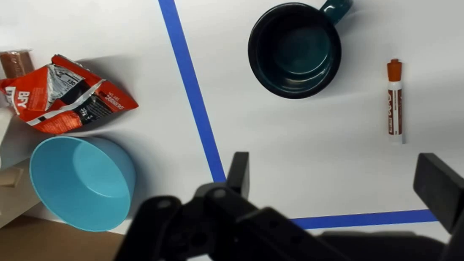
Prompt: If you guide a person sharing the camera's view toward the light blue bowl near x=84, y=182 by clock directions, with 12 straight ahead, is it closer to 3 o'clock or 9 o'clock?
[A] 3 o'clock
[B] 9 o'clock
Response: [B] 9 o'clock

Prompt: If the photo were mistakenly rotated 180 degrees and then flipped top-to-bottom, which side of centre would the light blue bowl near x=84, y=182 be on, right or left?
[A] right
[B] left
Response: [A] right

